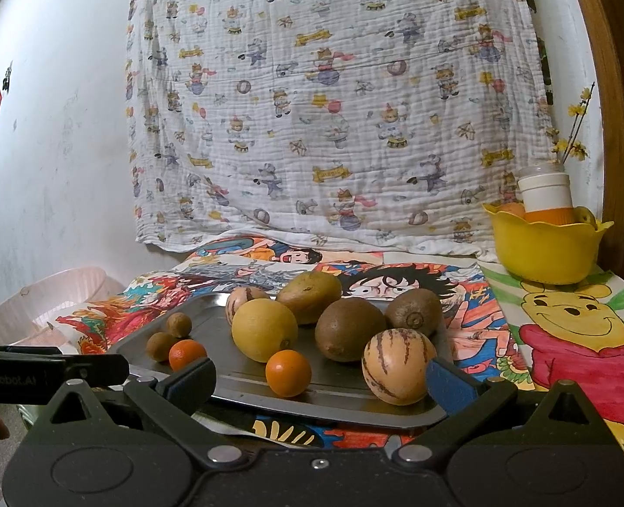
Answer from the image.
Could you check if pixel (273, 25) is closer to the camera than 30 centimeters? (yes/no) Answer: no
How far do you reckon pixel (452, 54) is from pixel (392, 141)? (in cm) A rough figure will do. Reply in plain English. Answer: The estimated distance from pixel (392, 141) to pixel (452, 54) is 21 centimeters.
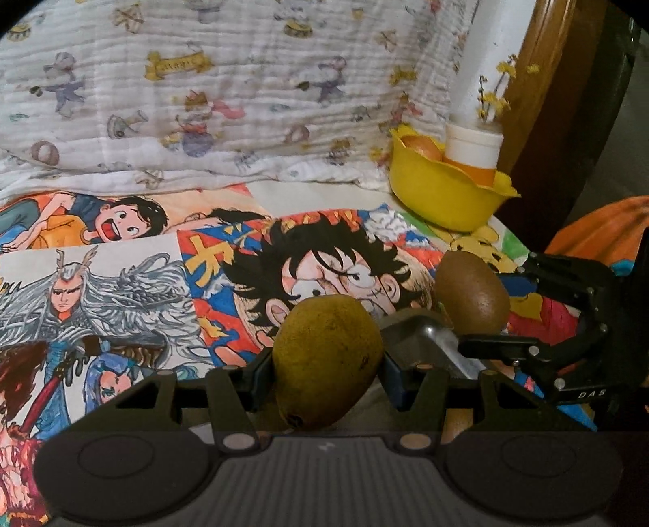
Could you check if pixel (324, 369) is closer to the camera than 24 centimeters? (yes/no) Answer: yes
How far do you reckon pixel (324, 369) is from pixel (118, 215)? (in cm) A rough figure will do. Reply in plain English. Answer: The estimated distance from pixel (118, 215) to pixel (324, 369) is 27 centimeters.
